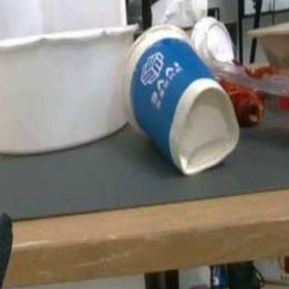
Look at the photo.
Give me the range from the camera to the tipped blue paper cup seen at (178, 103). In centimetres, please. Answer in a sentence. The distance between the lens and the tipped blue paper cup seen at (178, 103) is 29.0 centimetres.
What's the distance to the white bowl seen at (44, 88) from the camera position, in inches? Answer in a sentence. Seen from the camera, the white bowl seen at (44, 88) lies at a depth of 14.3 inches.
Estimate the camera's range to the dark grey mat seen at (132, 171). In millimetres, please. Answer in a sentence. Measured from the camera, the dark grey mat seen at (132, 171) is 316 millimetres away.
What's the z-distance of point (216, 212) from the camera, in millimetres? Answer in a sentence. The depth of point (216, 212) is 240 millimetres.
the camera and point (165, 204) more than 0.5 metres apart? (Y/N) N
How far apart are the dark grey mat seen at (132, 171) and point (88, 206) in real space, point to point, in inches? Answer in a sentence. Taking depth into account, the dark grey mat seen at (132, 171) and point (88, 206) are 2.5 inches apart.
